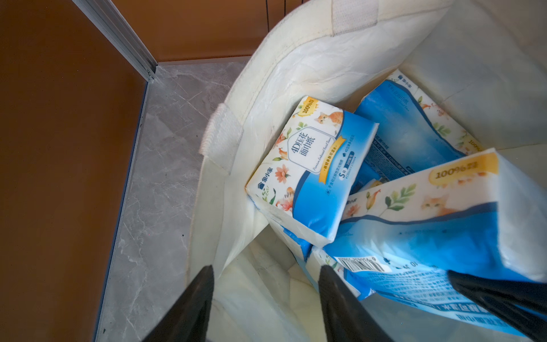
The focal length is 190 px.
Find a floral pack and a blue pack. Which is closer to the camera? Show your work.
Floral pack: at (299, 185), depth ~ 18.3 cm
Blue pack: at (420, 139), depth ~ 22.0 cm
Compare the depths: 18.3 < 22.0
Answer: floral pack
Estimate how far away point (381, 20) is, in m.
0.161
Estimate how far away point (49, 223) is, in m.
0.306
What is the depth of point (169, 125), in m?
0.453
